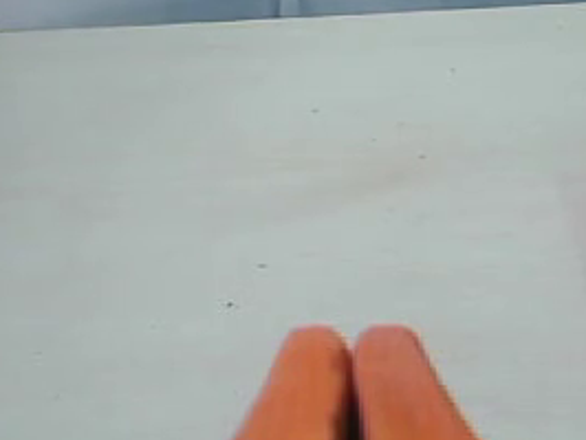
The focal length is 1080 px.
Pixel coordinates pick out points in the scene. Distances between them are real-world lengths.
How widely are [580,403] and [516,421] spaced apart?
0.078 feet

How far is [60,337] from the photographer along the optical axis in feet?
1.45

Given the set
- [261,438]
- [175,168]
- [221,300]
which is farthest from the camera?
[175,168]

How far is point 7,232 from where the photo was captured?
1.673ft

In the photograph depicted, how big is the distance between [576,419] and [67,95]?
366mm

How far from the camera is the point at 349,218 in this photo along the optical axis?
0.49m

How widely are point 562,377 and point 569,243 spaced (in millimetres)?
83

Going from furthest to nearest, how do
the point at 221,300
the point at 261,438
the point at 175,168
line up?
the point at 175,168, the point at 221,300, the point at 261,438

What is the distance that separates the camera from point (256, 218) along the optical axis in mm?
497

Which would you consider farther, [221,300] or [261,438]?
[221,300]

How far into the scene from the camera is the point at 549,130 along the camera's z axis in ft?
1.76

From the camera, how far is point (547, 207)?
18.90 inches

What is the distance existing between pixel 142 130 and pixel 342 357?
484 millimetres

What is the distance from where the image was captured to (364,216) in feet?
1.61

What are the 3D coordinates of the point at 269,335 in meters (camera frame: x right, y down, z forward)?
(-0.009, 0.045, 0.427)

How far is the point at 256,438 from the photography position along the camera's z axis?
93mm

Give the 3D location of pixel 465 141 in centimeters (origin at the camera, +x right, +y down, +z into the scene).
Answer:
(8.7, -3.9, 53.8)

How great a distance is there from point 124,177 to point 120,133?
0.05 metres

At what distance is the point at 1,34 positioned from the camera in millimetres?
716

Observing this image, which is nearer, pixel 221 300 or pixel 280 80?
pixel 221 300

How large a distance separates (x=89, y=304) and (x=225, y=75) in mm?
213

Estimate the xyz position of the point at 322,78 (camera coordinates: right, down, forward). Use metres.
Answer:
(0.017, -0.081, 0.613)

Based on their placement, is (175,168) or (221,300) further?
(175,168)
